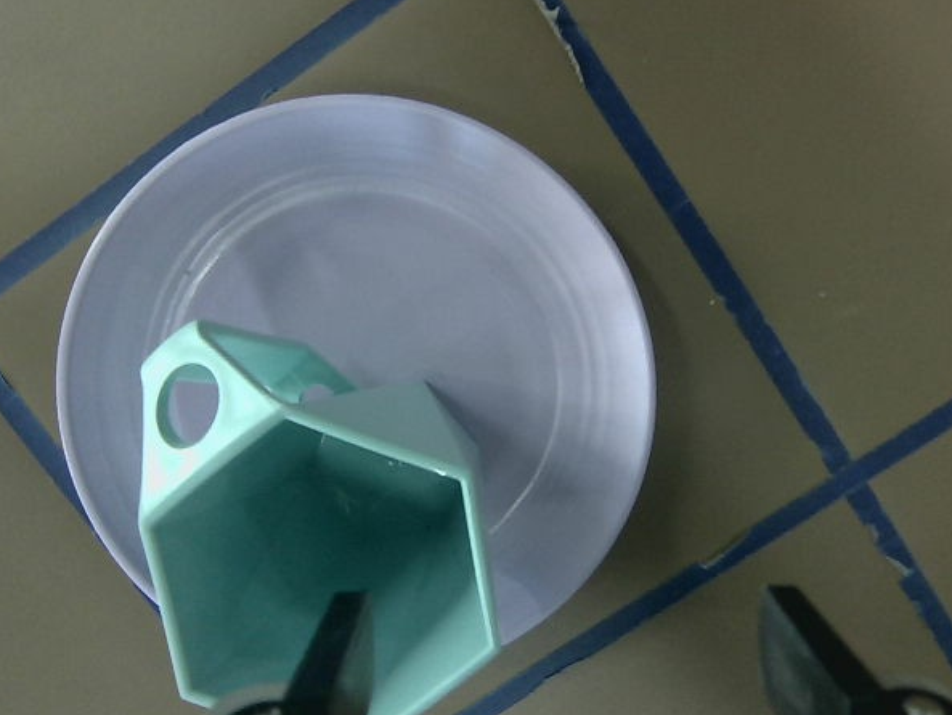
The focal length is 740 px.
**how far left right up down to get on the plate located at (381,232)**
left 2.3 inches / up 3.5 inches

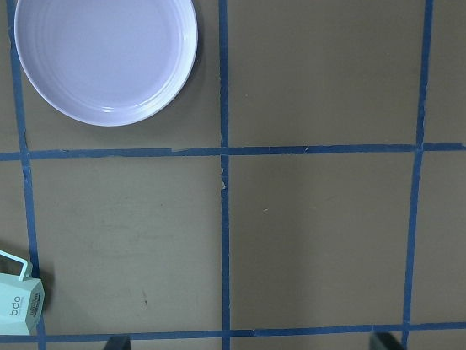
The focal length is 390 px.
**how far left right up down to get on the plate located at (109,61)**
left 5.5 inches / up 7.5 inches

